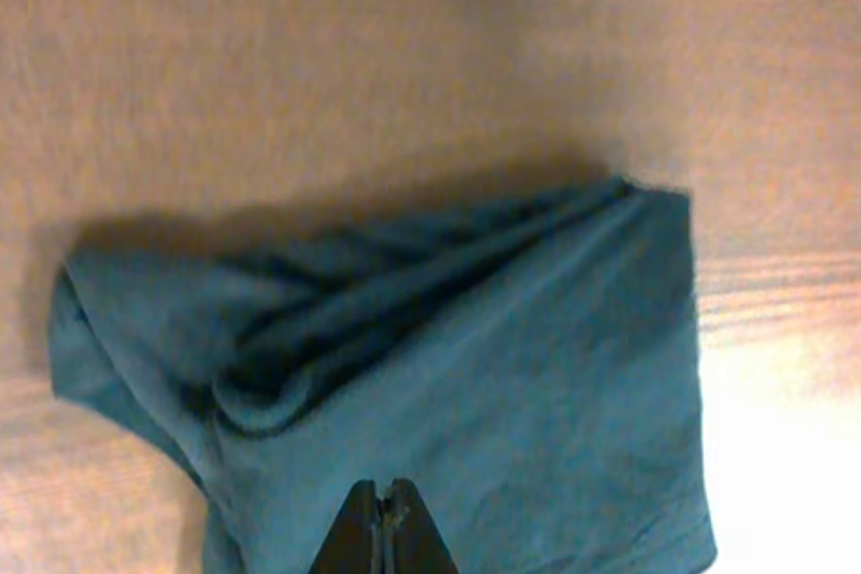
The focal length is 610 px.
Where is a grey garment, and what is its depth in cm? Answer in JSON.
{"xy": [449, 349], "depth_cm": 22.8}
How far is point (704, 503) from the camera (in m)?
0.298
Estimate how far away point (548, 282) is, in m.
0.241
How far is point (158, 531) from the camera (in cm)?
23.7
